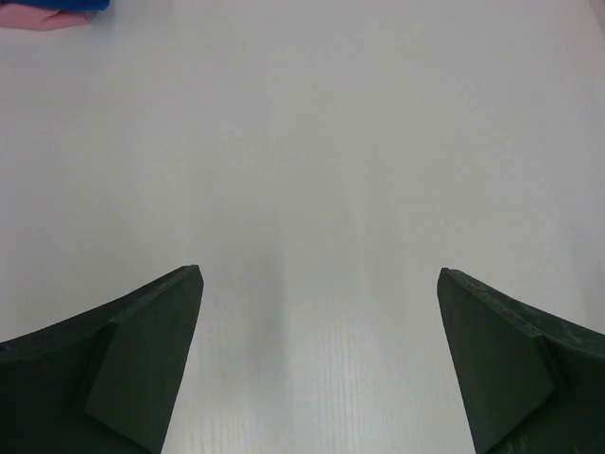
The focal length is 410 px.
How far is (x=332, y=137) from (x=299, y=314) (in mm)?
149

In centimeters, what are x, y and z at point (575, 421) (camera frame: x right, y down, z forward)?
(4.7, 3.4, 6.7)

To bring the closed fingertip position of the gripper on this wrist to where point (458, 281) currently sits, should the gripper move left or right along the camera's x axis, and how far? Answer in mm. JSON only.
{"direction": "right", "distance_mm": 44}

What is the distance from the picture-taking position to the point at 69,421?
0.076 meters

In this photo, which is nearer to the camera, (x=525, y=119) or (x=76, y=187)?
(x=76, y=187)

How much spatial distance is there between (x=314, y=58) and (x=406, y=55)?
3.98 inches

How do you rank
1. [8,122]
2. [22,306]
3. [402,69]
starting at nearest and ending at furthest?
[22,306] < [8,122] < [402,69]

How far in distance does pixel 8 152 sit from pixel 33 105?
3.6 cm

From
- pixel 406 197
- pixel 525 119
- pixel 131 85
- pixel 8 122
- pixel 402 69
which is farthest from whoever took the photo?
pixel 525 119

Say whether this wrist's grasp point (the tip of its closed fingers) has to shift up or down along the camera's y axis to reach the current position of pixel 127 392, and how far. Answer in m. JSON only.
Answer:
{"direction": "down", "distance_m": 0.020}

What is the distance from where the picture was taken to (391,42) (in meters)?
0.396

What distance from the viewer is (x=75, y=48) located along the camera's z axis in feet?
0.972

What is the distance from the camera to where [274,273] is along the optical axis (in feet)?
0.971

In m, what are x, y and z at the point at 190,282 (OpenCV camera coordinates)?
(-0.038, 0.019, 0.141)

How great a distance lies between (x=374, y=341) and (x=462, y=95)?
0.879 ft

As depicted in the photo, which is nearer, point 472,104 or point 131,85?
point 131,85

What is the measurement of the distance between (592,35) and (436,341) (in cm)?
49.0

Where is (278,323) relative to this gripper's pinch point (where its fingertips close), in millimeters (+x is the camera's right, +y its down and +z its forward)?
(-22, 49, 138)

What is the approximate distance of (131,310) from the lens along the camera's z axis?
0.336 ft

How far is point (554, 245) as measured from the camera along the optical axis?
0.393 m

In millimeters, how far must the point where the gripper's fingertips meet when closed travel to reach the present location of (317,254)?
161

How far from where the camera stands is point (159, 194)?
28.7cm

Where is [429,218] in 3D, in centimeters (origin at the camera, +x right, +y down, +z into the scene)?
(11.2, -0.7, 35.2)

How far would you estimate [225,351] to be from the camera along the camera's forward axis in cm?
27.2

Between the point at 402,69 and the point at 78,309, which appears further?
the point at 402,69

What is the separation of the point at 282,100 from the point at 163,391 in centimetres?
26.7

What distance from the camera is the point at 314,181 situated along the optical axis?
0.327 m
